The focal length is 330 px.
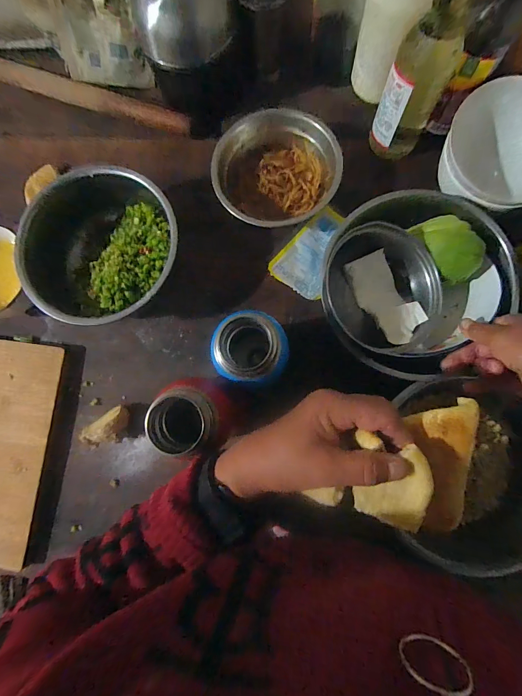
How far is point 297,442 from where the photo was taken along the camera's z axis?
215 millimetres

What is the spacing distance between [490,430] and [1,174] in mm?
789

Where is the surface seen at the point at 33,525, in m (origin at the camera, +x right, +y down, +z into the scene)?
(-0.298, 0.233, 0.432)

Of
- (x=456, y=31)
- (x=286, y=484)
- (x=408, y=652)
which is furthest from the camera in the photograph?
(x=456, y=31)

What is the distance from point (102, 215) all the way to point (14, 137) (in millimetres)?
224

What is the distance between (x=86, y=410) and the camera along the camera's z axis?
17.89 inches

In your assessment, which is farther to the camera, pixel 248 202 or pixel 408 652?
pixel 248 202

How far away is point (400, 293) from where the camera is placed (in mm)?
389

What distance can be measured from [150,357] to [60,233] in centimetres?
19.8

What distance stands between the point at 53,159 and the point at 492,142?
639 mm

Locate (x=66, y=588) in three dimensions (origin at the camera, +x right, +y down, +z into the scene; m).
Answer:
(-0.137, 0.170, 0.232)

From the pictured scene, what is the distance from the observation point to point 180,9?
0.389 m

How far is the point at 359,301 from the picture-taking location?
0.380 metres

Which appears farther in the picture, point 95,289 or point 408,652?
point 95,289

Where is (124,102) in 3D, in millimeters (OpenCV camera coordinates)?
(-202, -365, 488)

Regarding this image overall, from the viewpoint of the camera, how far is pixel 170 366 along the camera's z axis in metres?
0.459

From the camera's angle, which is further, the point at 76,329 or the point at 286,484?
the point at 76,329

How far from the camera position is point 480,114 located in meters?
0.399

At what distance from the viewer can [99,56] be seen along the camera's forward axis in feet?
1.572

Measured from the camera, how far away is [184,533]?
221 millimetres

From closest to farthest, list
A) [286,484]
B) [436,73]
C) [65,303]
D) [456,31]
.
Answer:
[286,484], [456,31], [436,73], [65,303]

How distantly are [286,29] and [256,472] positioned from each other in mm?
565

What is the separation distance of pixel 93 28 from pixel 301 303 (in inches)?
18.69
